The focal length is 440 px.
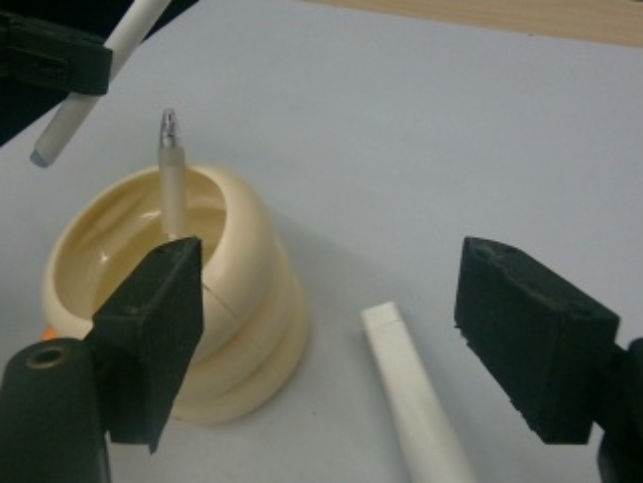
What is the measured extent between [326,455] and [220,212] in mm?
123

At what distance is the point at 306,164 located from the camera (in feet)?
1.053

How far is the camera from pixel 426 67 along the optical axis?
1.176 feet

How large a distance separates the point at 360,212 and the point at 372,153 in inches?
2.10

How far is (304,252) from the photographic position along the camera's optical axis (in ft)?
0.899

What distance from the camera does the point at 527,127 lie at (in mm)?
297

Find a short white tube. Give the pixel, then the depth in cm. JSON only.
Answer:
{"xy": [412, 401], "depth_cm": 19.0}

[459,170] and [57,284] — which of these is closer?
[57,284]

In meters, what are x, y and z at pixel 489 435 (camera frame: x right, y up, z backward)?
(0.073, -0.084, -0.195)

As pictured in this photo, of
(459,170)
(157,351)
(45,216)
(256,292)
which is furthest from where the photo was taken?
(45,216)

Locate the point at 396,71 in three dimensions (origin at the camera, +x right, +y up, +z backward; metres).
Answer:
(0.061, 0.140, -0.364)

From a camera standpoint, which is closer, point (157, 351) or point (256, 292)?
point (157, 351)

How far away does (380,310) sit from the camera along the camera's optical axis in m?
0.220

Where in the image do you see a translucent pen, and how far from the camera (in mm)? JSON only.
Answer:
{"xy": [171, 182], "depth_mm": 184}

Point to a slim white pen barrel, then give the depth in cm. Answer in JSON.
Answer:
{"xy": [85, 111], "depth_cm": 21.7}

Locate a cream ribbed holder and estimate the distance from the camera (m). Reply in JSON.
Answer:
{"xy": [244, 294], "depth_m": 0.161}

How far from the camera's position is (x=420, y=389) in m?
0.193

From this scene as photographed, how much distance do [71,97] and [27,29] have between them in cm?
3.6

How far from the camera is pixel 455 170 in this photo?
0.946 ft

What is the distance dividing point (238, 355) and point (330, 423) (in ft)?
0.219

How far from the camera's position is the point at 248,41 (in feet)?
1.478
